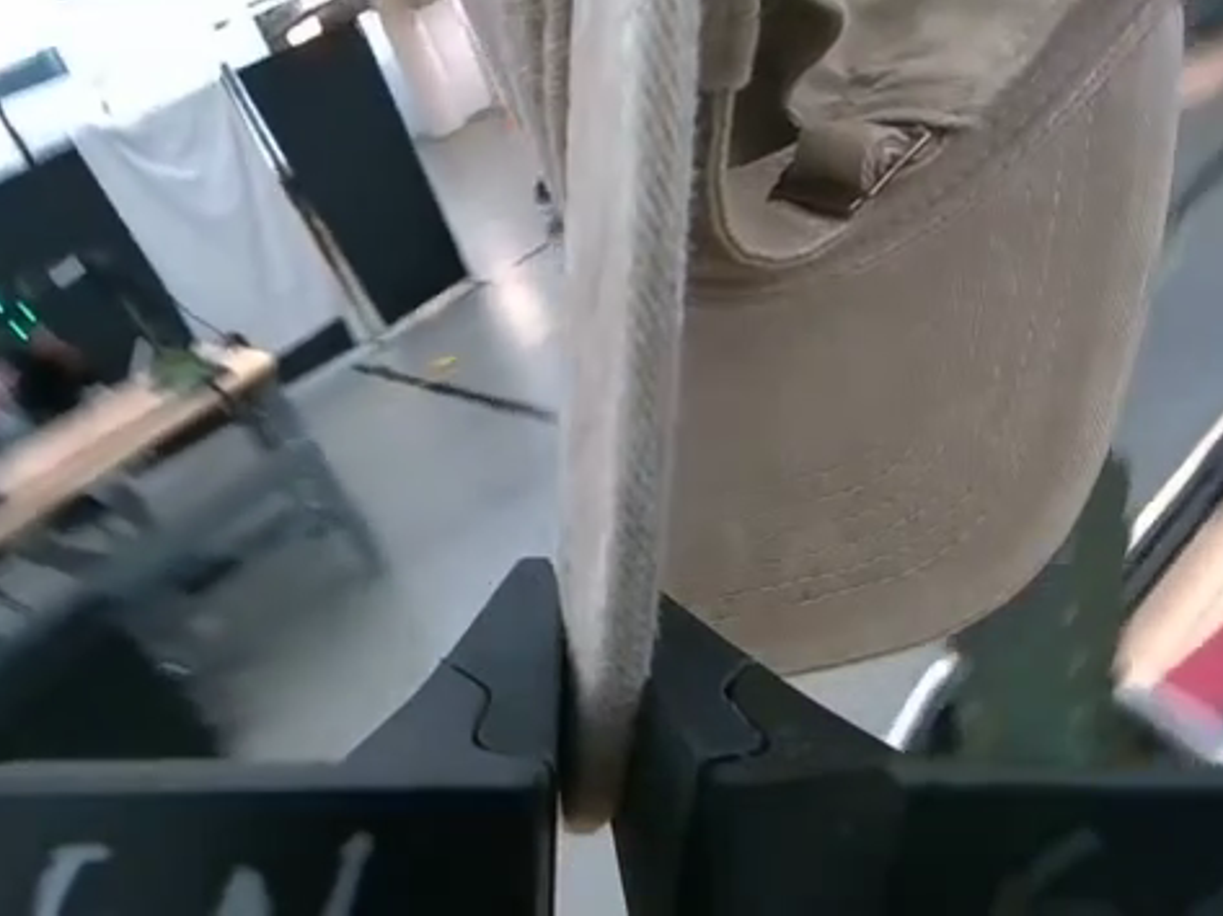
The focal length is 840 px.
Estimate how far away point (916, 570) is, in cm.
16.0
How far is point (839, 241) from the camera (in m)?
0.146
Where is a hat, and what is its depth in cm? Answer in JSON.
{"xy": [932, 143], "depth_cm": 14.4}
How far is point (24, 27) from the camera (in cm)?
379.5
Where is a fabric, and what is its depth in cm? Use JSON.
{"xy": [177, 164], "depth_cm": 440.6}
